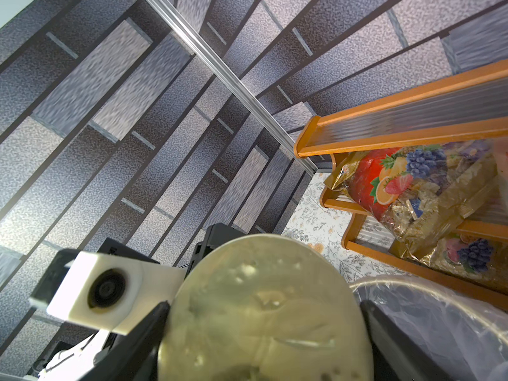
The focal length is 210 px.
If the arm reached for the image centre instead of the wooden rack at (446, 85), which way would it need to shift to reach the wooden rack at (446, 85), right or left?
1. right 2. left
1. right
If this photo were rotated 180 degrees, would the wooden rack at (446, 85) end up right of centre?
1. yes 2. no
2. no
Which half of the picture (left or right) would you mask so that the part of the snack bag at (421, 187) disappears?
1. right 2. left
1. right
